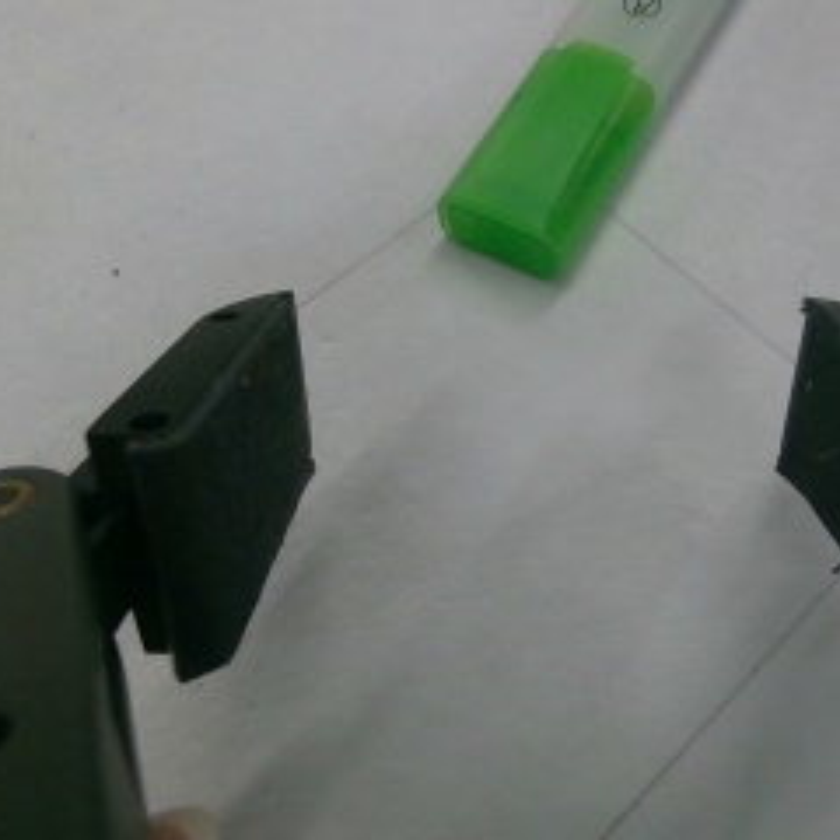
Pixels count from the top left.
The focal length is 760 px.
Prompt: 3.4 cm of clearance, enough for the green cap?
Response: yep

Prompt: Compute the real length of the green cap. Tell me briefly.
Response: My estimate is 4.3 cm.

Prompt: Find the distance between the green cap and the camera. Tell me briefly.
Response: 12.9 cm or so.

